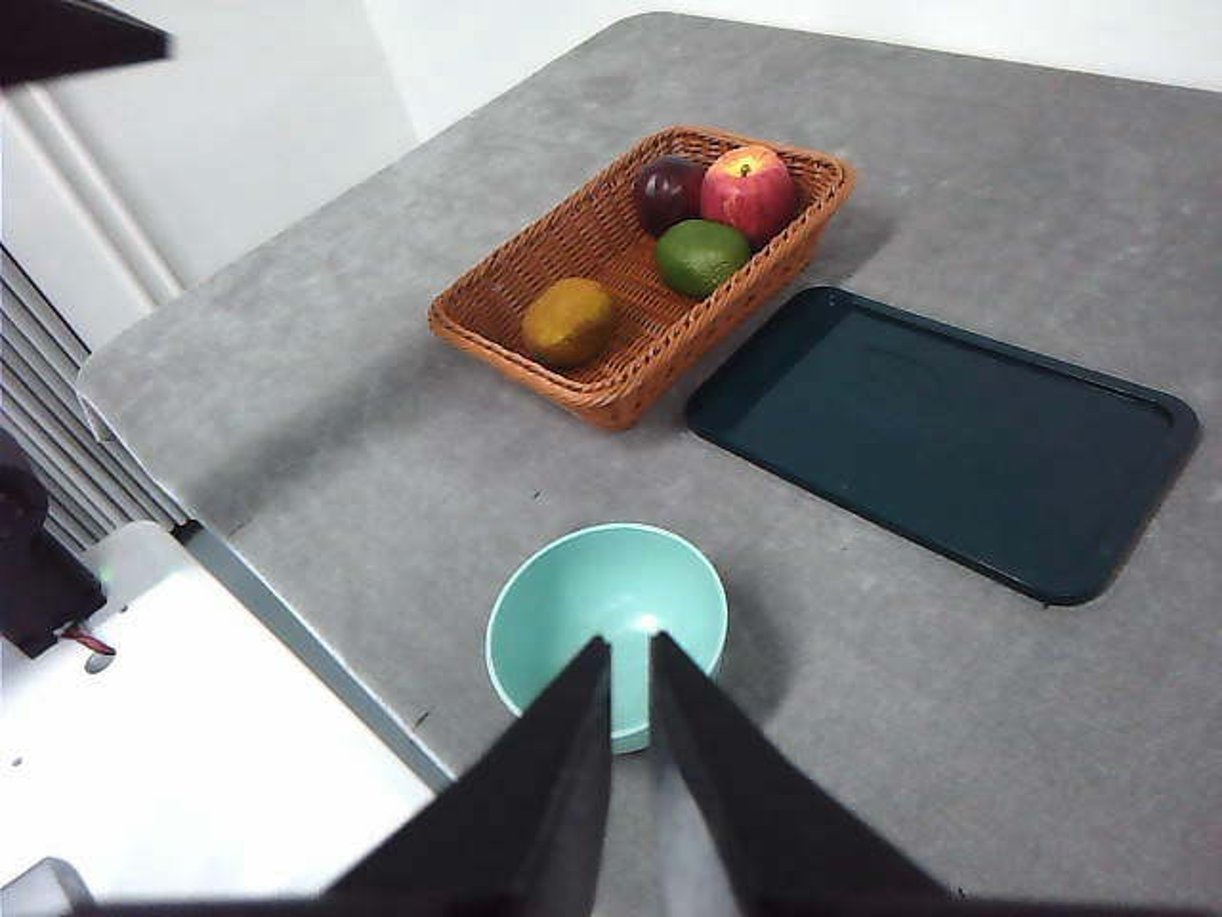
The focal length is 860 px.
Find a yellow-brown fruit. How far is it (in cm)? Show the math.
Position in the image: (569, 323)
Opposite edges: (540, 293), (600, 353)
Apparent size = sqrt((600 - 540)**2 + (353 - 293)**2) = 85 px
Real size ~ 6.0 cm
Distance from the camera = focal length * real size / apparent size = 860 * 6.0 / 85 = 60.7 cm
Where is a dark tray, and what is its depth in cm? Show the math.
Position in the image: (946, 438)
Opposite edges: (756, 333), (1151, 520)
Apparent size = sqrt((1151 - 756)**2 + (520 - 333)**2) = 437 px
Real size ~ 26.9 cm
Distance from the camera = focal length * real size / apparent size = 860 * 26.9 / 437 = 52.9 cm
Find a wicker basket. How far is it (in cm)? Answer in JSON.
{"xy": [573, 268], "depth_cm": 67.8}
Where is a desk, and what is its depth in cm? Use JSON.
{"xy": [346, 459], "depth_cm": 61.5}
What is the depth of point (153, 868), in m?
0.44
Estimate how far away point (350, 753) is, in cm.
46.2
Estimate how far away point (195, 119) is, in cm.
136.3
